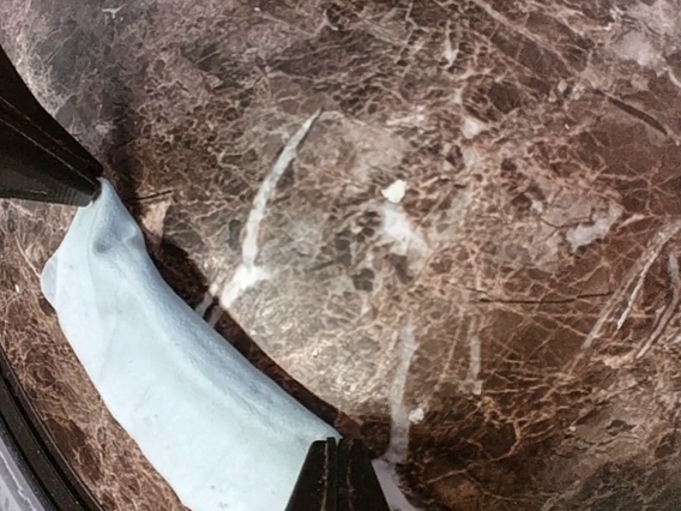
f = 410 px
Q: Which is farther away in this picture, the surface at column 181, row 480 or the surface at column 488, row 413?
A: the surface at column 181, row 480
Q: Which one is deeper in the image, the surface at column 577, row 322 or the surface at column 226, row 35?
A: the surface at column 226, row 35
Q: Report the depth value at the surface at column 326, row 204.
A: 0.105 m
Q: Give me the depth of the surface at column 132, row 332.
A: 0.122 m
Q: What is the distance between the surface at column 577, row 322 and the surface at column 253, row 18, measured point to point?
A: 0.127 m
Q: What is the true 3D distance from the surface at column 488, row 413 to the surface at column 132, row 332?
A: 0.109 m
Q: Say the depth of the surface at column 253, row 18.
A: 0.115 m
